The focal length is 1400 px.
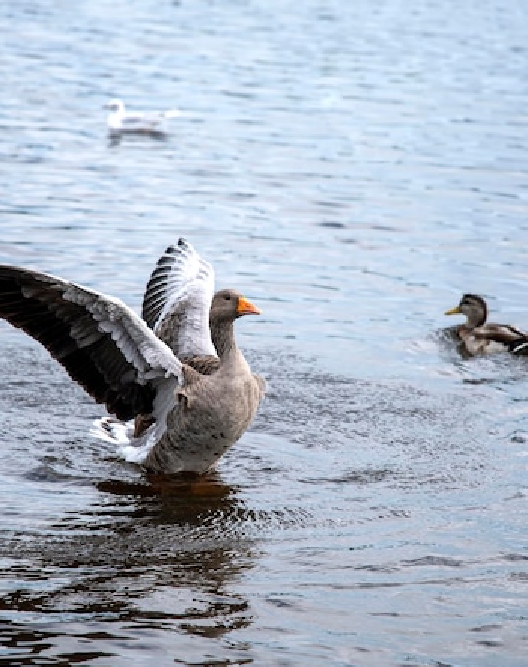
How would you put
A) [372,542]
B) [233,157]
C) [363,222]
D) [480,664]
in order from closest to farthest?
[480,664]
[372,542]
[363,222]
[233,157]

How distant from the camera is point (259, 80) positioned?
25954 millimetres

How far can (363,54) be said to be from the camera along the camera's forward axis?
29360 millimetres

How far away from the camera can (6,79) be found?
79.9 ft

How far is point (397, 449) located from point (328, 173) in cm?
998

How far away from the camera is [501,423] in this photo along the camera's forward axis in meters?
10.9

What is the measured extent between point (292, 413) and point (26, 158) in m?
9.60

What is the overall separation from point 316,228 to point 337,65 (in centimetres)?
1170

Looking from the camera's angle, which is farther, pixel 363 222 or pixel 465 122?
pixel 465 122

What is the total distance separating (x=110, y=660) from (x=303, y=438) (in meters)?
3.91

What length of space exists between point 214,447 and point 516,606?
2676mm

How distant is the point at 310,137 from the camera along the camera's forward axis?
21.7 m

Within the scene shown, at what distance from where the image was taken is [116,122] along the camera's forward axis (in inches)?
824

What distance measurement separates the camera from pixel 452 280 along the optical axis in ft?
49.7

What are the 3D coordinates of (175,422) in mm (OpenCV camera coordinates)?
(-609, 609, 9586)

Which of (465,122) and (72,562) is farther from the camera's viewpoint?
(465,122)

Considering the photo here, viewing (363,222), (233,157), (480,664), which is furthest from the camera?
(233,157)

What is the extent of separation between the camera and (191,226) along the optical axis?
1677 cm

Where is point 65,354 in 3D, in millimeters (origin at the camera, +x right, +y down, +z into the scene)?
(-1325, 141, 9342)

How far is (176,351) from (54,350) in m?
1.34

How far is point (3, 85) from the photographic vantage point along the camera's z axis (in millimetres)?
23886

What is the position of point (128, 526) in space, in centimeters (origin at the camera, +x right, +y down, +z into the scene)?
(-85, 121, 875)
